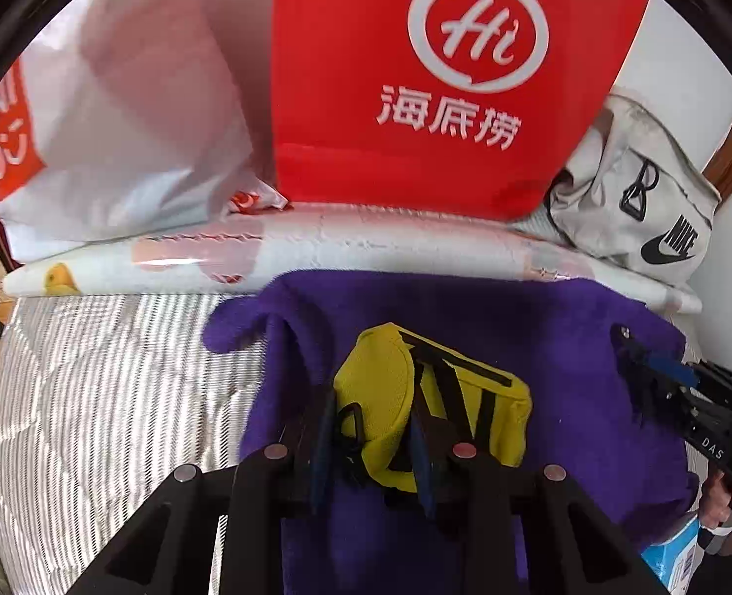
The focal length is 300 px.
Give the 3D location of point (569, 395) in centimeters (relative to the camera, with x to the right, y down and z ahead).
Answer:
(14.5, 6.7, 17.1)

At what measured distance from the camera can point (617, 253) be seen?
221 millimetres

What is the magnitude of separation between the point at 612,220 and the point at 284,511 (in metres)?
0.32

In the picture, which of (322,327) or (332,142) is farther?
(332,142)

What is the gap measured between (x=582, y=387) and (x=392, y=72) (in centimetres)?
24.6

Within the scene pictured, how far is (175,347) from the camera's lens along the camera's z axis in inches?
6.00

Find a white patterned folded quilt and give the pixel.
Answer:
(373, 241)

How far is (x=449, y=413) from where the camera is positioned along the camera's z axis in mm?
120

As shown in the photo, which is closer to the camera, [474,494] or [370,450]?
[474,494]

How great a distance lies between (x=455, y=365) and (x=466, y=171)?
142 millimetres

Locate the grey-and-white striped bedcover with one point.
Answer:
[103,393]

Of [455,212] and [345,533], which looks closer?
[345,533]

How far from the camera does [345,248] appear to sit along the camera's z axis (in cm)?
16.0

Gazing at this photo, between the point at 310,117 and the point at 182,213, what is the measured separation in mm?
98

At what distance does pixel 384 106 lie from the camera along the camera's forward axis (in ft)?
0.52

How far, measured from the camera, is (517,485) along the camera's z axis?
0.06 meters

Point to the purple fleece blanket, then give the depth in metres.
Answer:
(546,329), 0.180 metres

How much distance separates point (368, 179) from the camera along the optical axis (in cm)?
20.6

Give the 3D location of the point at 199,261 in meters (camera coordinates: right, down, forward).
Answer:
(-0.091, -0.021, 0.147)

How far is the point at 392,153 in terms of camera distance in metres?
0.19
